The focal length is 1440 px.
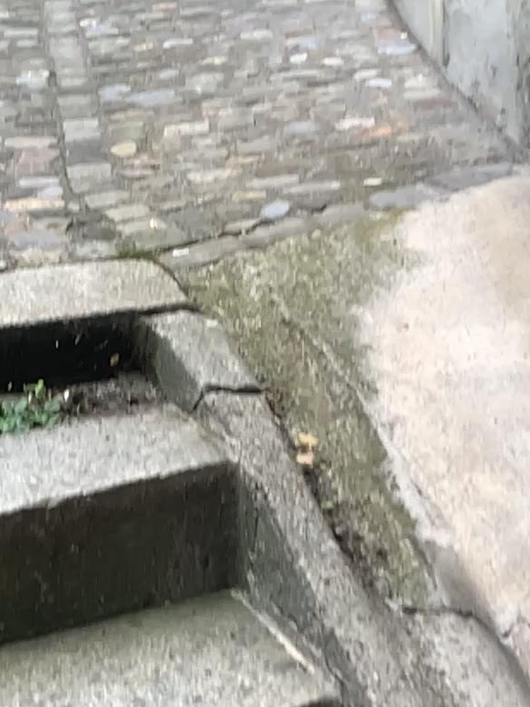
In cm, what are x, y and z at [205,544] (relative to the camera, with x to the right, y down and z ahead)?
(-7, 24, 179)

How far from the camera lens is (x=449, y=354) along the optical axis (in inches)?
79.6

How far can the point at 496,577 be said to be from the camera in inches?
63.4

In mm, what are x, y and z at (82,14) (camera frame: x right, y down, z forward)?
(-542, -1001, 4329)

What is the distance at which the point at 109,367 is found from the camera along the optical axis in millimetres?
2099

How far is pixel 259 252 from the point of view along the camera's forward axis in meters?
2.39

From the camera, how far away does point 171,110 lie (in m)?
3.25

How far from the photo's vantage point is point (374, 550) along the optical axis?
68.3 inches

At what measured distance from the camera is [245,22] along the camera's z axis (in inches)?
161

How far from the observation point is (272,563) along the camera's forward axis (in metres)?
1.71

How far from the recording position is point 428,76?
342 cm
